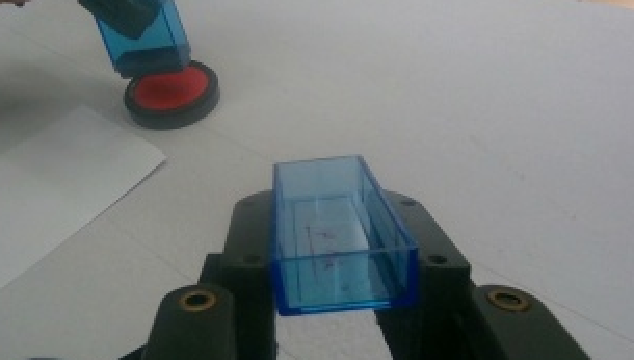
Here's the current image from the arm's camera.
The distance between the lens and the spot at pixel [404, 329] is 8.1 centimeters.
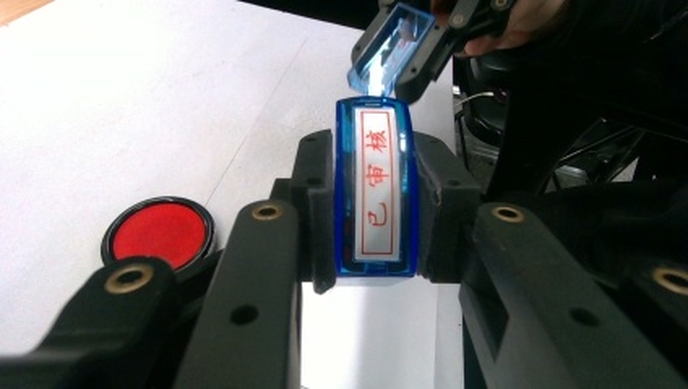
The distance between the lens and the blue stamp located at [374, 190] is 8.0 centimeters.
